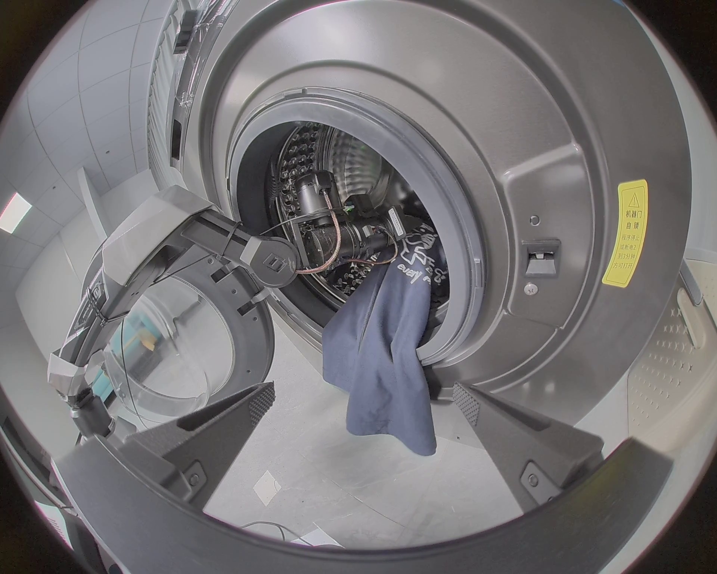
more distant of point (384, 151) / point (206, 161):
point (206, 161)
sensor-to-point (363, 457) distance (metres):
0.400
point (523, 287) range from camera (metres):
0.098
